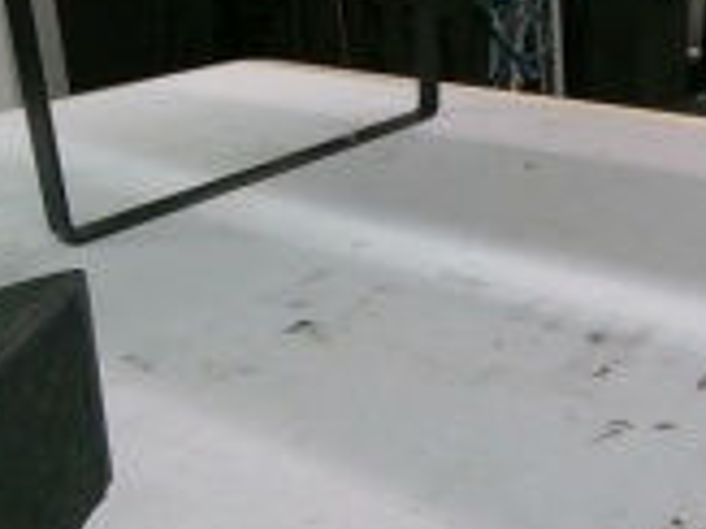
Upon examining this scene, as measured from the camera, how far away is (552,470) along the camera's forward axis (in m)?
0.185

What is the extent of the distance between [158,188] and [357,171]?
7.7 cm

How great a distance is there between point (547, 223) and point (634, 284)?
0.055 metres

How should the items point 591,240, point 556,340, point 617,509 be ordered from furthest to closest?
point 591,240 → point 556,340 → point 617,509

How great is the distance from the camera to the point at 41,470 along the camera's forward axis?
84 millimetres

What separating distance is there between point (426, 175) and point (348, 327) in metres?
0.132

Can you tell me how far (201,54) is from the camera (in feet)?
6.512

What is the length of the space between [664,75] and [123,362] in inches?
97.80

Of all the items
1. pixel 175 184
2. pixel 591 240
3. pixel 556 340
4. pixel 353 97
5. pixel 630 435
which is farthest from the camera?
pixel 353 97

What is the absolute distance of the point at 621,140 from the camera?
15.73 inches

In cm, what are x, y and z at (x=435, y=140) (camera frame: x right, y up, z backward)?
(3.8, 5.5, -41.5)

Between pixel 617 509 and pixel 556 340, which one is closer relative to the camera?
pixel 617 509

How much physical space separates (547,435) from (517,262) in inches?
3.73

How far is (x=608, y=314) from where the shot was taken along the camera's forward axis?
0.806 feet

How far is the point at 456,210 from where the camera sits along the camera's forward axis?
1.086ft

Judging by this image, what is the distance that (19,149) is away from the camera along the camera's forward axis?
433 mm

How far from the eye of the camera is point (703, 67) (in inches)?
117.48

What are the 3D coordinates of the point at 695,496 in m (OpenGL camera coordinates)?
(0.065, -0.044, -0.173)

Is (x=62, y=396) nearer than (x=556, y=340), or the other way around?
(x=62, y=396)

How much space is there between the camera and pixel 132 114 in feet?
1.610

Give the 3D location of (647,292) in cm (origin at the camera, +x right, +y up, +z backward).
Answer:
(8.3, -0.8, -25.7)

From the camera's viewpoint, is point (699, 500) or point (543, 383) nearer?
point (699, 500)

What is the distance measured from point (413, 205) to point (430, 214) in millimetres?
12
